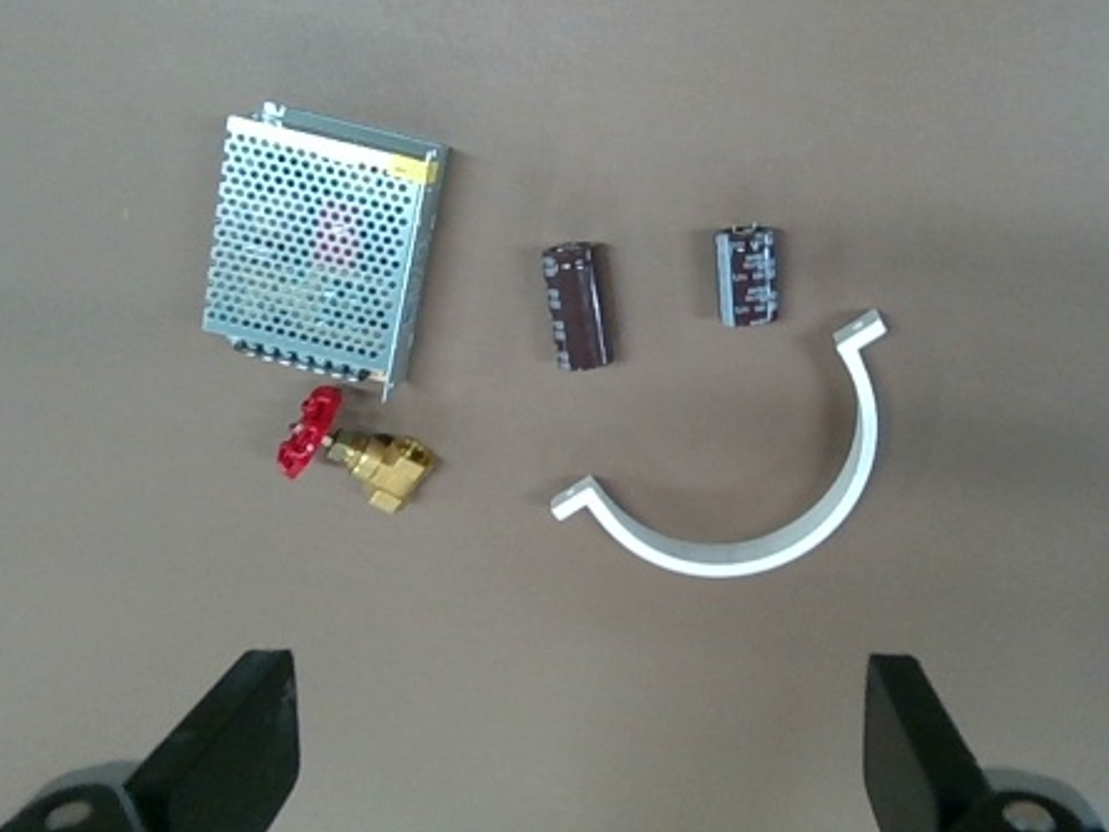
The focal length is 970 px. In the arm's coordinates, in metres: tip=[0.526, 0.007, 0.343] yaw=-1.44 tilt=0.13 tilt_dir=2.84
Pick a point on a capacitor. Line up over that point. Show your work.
Capacitor: pixel (574, 295)
Going straight down, the gripper lands at: (656, 323)
Gap right in the picture ≈ -0.041 m
Gap up in the picture ≈ 0.019 m
Picture right, in the arm's axes = (cos(yaw), sin(yaw)) = (cos(-1.44), sin(-1.44)) = (0.130, -0.991)
Picture up, in the arm's axes = (-sin(yaw), cos(yaw)) = (0.991, 0.130)
Move = gap right × picture right + gap up × picture up = -0.041 × (0.130, -0.991) + 0.019 × (0.991, 0.130) = (0.013, 0.043) m
New position = tip + move = (0.526, 0.007) + (0.013, 0.043) = (0.539, 0.050) m
Length of the move = √(0.013² + 0.043²) = 0.045 m
Lined up before the move (within 0.02 m)? 0.045 ≥ 0.02, so no
